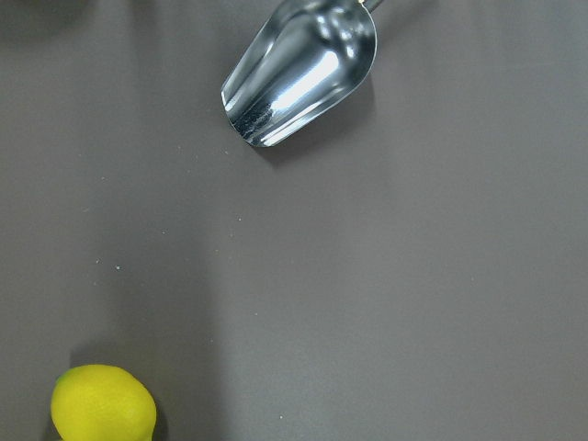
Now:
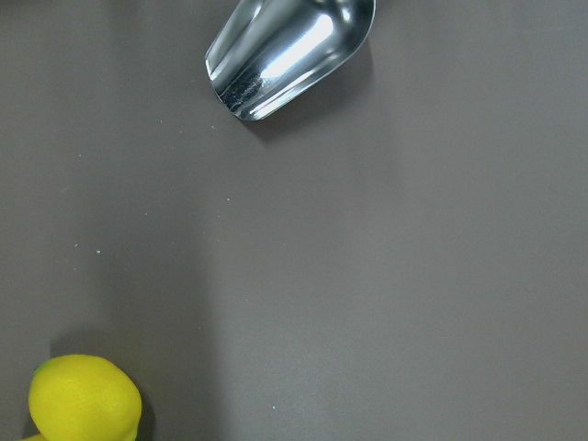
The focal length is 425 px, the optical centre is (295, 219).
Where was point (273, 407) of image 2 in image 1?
[280, 417]
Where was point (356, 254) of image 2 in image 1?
[359, 271]
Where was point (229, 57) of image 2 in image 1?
[243, 89]
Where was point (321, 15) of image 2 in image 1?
[327, 51]
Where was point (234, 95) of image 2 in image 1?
[247, 123]
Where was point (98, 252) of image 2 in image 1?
[118, 267]
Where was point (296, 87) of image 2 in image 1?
[304, 117]
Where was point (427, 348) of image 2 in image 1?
[427, 361]
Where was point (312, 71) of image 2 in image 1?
[319, 102]
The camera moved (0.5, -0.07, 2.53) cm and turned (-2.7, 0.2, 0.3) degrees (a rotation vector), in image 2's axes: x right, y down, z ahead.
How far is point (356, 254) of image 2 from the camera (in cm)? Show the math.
Same point in image 1: (359, 271)
Lens distortion: small
With the camera's turn undone = (359, 271) rotated by (2.7, -0.2, -0.3) degrees = (357, 250)
Shift in y = 250 - 254 = -4 px, too small to triangulate
Depth by eye ≈ 35.6 cm
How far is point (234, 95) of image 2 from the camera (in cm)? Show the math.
Same point in image 1: (247, 123)
Lens distortion: small
With the camera's turn undone = (247, 123) rotated by (2.7, -0.2, -0.3) degrees = (244, 102)
Shift in x = 244 - 234 = 10 px
Pixels from centre = 244 - 295 = -51 px
Depth = (focal length · move right - pixels from centre · move ahead) / shift = (425 · 0.5 - (-51) · 2.53) / 10 = (212.5 - (-129.03)) / 10 = 341.53 / 10 = 34.2 cm
